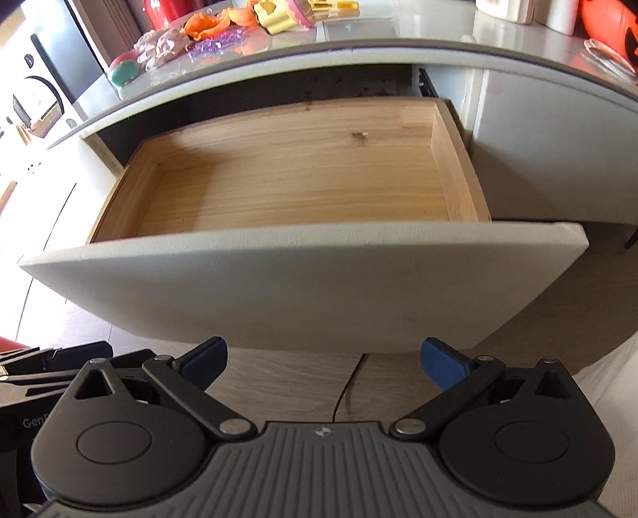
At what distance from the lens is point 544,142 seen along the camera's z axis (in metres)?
0.234

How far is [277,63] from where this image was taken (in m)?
0.193

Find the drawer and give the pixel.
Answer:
(303,175)

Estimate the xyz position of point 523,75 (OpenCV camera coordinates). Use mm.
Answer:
(174, -177, 171)

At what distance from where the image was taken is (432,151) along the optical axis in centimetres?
32.7

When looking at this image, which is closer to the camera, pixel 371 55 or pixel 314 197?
pixel 371 55

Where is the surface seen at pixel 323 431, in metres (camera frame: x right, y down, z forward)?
(0.000, 0.033, 0.056)

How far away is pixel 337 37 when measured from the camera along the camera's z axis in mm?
179

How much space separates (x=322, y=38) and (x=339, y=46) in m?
0.022

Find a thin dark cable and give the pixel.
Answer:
(351, 376)

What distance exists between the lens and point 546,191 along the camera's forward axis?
0.994 feet

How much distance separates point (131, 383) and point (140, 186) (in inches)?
13.97

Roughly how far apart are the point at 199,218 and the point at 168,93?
164mm

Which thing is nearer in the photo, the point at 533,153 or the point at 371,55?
the point at 371,55

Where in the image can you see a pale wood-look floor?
(286, 382)

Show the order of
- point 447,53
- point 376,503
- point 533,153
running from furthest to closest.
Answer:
1. point 533,153
2. point 447,53
3. point 376,503

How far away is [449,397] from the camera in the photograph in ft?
0.219

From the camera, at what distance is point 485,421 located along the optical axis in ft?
0.175

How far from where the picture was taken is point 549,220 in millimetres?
355

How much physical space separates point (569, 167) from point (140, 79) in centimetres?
52.1
